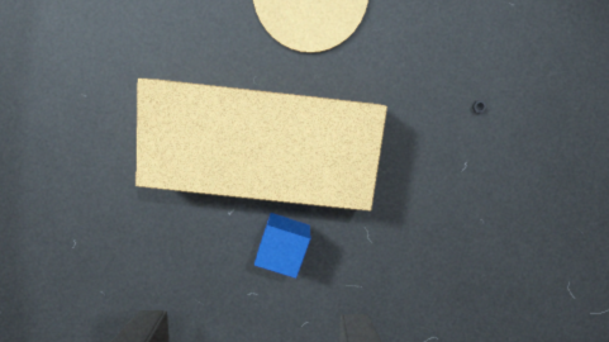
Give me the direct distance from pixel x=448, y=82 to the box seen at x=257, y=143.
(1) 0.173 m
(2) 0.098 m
1

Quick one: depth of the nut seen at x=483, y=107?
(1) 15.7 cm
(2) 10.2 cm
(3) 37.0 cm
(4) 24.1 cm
3

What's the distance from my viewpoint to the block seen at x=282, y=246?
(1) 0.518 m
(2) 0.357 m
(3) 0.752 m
2

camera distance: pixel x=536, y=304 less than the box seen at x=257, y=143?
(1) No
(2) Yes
1

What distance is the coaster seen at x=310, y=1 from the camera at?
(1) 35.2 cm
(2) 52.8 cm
1

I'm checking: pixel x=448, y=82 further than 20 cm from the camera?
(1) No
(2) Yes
2

